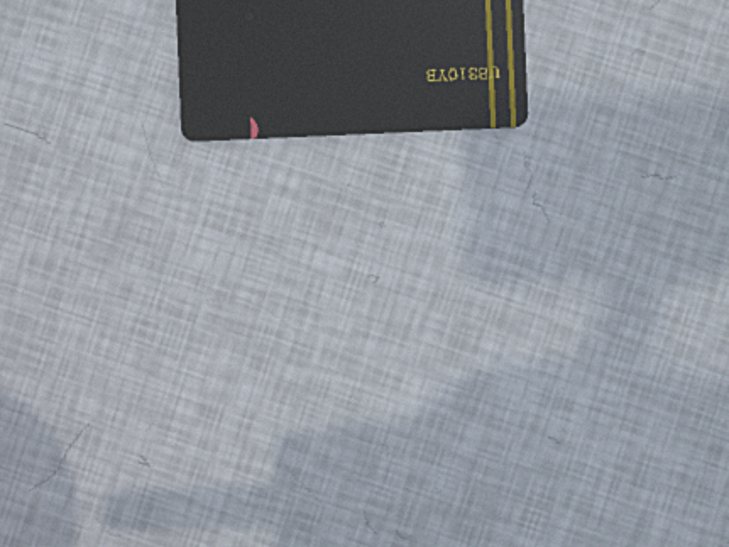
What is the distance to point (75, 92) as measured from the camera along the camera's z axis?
219 mm

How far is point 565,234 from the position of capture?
0.23m

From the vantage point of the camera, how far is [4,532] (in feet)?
0.69

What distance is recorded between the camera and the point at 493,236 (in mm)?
230

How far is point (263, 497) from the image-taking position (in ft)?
0.72

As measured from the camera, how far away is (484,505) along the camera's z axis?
0.23 m

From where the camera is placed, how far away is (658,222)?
23.5cm

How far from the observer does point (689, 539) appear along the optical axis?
233mm

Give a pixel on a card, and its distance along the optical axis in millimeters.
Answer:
(350,26), 227 millimeters
